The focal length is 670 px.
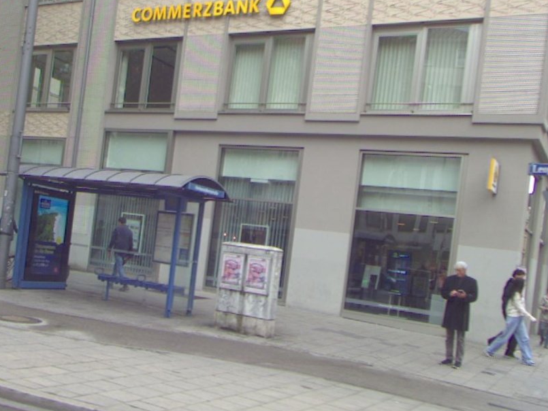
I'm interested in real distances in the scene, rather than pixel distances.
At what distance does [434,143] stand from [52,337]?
37.1 ft

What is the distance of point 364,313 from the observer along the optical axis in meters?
17.5

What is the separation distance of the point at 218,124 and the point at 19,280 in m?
8.08

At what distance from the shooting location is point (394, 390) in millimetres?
8862

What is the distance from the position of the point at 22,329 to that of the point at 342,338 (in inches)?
261

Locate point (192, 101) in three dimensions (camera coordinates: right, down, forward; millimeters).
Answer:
(-2460, -2973, 20187)

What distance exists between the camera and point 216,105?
1980 cm

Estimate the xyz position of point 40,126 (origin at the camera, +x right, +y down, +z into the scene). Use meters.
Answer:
(-8.10, -2.63, 22.83)

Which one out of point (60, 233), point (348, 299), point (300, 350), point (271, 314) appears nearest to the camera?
point (300, 350)

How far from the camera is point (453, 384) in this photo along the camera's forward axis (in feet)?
33.9

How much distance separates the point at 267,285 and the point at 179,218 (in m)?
2.23

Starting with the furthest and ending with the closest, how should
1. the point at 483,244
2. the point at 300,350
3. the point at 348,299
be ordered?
1. the point at 348,299
2. the point at 483,244
3. the point at 300,350

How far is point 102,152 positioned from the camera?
2151cm

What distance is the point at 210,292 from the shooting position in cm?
1947

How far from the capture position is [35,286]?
14.0 metres

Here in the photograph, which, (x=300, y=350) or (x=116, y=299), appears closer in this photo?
(x=300, y=350)

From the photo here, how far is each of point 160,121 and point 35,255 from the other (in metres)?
7.66

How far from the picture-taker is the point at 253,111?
63.9ft

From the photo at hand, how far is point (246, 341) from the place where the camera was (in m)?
11.4

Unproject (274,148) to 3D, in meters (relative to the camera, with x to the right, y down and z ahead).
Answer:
(-0.03, -1.53, 19.14)

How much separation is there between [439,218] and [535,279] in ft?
10.9

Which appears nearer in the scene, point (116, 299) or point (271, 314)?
point (271, 314)

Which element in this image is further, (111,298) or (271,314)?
(111,298)
